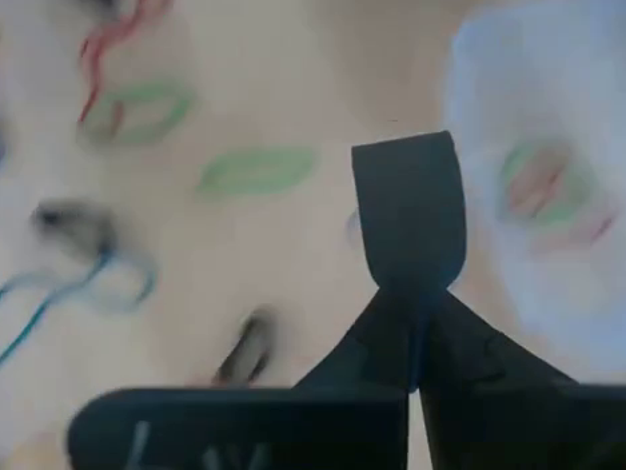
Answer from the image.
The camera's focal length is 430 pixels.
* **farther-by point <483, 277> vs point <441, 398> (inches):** 8.4
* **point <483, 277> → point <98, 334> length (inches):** 10.2
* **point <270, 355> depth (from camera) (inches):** 11.2
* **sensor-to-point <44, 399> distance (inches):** 11.5
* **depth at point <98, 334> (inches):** 11.7
